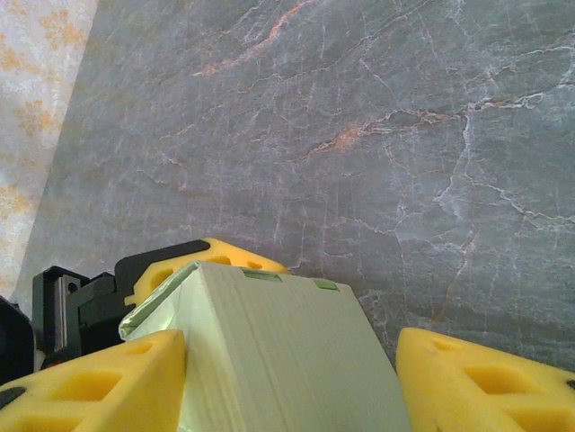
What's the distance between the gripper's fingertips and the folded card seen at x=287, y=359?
0.2 in.
